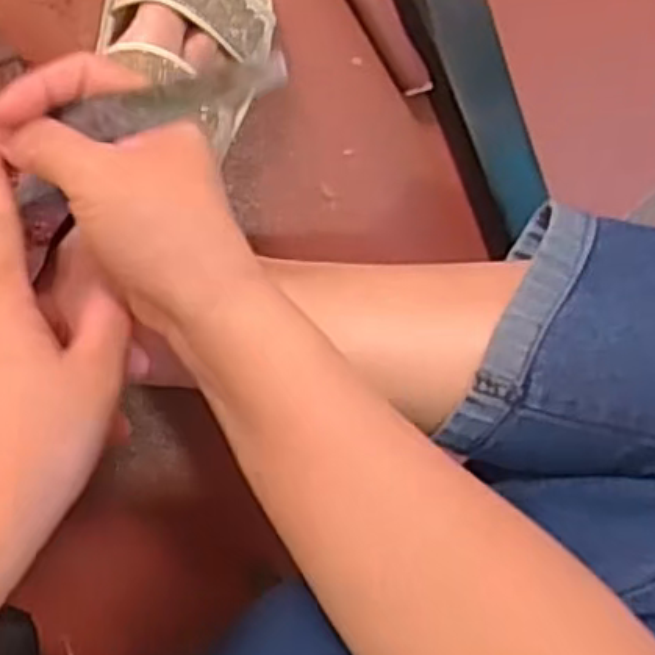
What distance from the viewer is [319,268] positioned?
16.94 inches

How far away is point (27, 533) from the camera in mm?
302

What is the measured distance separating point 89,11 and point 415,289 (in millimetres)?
235

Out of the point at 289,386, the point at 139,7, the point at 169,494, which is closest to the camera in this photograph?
the point at 289,386

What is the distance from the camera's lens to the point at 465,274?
1.363ft

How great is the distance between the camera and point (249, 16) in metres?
0.46

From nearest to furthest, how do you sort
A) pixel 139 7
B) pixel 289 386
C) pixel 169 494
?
pixel 289 386 → pixel 139 7 → pixel 169 494

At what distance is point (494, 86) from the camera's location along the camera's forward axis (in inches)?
20.94

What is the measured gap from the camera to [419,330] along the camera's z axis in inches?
15.92

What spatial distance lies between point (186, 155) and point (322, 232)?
22.4cm

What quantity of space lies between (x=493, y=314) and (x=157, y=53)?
0.637ft

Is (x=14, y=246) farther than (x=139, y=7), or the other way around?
(x=139, y=7)

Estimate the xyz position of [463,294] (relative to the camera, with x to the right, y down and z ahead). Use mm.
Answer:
(57, -15, 409)

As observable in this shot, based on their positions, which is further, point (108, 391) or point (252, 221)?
point (252, 221)

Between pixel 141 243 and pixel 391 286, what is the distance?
146mm

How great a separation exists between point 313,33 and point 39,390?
0.966 ft

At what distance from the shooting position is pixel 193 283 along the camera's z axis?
30.9 cm

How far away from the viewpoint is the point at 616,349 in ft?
1.26

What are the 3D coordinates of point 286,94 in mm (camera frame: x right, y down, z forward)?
(-24, -134, 522)

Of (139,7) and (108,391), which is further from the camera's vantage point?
(139,7)

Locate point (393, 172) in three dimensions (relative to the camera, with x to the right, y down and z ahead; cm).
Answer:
(3.7, -9.1, 54.4)

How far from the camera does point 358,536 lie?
309 millimetres

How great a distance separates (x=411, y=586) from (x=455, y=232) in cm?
28.7
